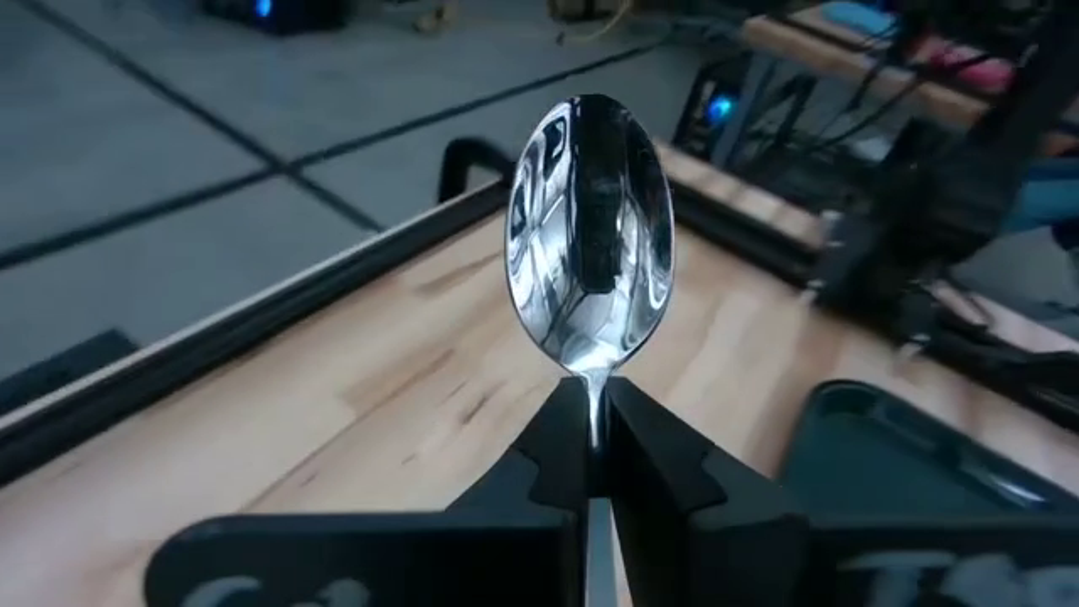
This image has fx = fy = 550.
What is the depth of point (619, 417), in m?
0.088
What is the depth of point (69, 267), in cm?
150.2
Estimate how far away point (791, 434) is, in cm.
40.7
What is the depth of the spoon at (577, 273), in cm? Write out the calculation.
Actual size ≈ 3.3 cm
Edge pixels: (506, 273), (671, 273)
Apparent size = 671 - 506 = 165 px
Distance = focal length · actual size / apparent size = 550 · 3.3 / 165 = 11.0 cm
